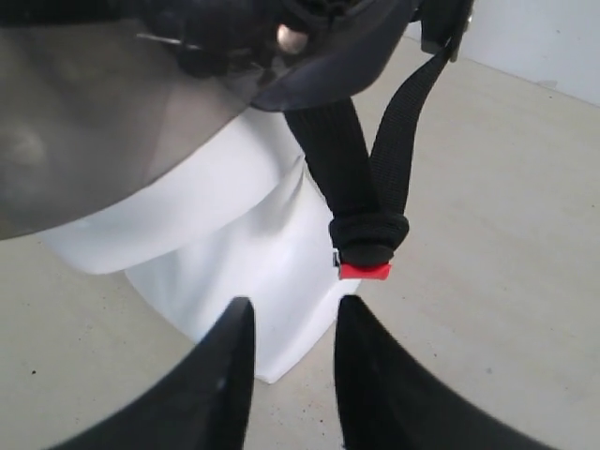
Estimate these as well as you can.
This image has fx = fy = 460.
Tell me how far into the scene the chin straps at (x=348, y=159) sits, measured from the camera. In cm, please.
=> About 16.3 cm.
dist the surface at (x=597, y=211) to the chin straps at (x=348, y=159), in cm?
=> Best guess: 38.8 cm.
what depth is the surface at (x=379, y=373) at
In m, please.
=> Close to 0.081 m.
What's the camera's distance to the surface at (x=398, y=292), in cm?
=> Roughly 39.3 cm from the viewpoint.
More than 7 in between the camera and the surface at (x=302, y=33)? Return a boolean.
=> false
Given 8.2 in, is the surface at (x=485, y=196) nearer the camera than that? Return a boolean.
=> false
